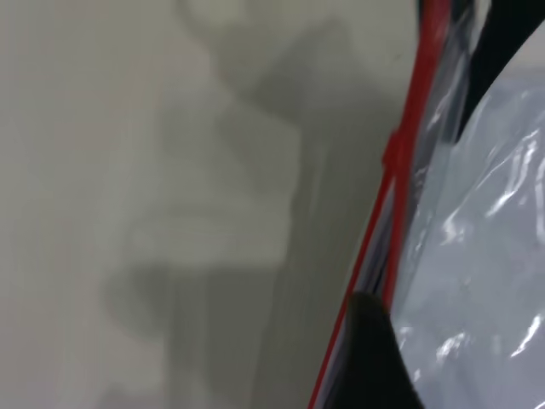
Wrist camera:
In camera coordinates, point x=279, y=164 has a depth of 28.2 cm.
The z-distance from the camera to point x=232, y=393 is 25.6 cm.
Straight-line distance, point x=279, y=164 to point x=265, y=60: 6.0 cm.
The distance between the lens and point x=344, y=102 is 29.5 cm.
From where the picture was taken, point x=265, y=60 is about 29.2 cm away.
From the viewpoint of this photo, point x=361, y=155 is 29.0 cm away.
